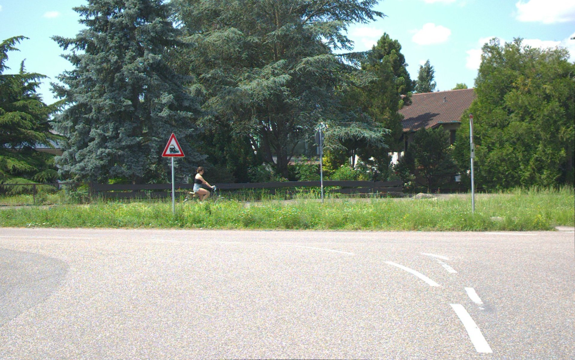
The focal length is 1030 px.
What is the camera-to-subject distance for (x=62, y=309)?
10465mm

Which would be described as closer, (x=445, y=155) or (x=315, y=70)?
(x=315, y=70)

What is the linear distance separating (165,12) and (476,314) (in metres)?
41.9

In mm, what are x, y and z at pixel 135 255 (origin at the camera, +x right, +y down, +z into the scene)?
(-2441, 1274, 16663)

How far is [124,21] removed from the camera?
49.2 metres

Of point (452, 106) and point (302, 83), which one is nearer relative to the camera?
point (302, 83)

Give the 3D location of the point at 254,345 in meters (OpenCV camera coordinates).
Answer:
(-0.26, 1.38, 8.48)

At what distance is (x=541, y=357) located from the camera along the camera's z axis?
7.96m

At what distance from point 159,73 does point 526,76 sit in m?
21.5

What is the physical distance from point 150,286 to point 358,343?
431 centimetres

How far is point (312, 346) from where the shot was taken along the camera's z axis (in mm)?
8346

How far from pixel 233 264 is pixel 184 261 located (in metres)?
0.86

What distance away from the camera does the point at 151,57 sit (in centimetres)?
4891

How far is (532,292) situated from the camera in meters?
11.9

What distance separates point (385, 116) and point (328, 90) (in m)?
3.75

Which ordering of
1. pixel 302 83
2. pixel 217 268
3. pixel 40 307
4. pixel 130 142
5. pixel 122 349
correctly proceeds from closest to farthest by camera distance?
pixel 122 349, pixel 40 307, pixel 217 268, pixel 130 142, pixel 302 83

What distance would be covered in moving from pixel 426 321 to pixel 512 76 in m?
51.2

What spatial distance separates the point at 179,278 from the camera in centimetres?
1301

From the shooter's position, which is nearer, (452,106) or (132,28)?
(132,28)

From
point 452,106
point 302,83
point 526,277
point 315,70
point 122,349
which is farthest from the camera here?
point 452,106

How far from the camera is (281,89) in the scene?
56.0 metres

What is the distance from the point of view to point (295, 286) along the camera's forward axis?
12254mm

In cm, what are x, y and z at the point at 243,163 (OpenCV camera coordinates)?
(-224, -69, 5504)
